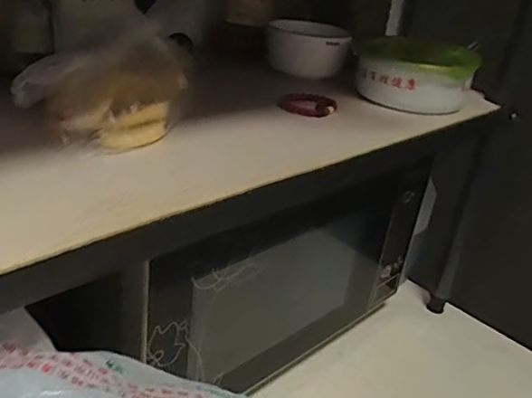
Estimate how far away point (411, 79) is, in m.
0.626
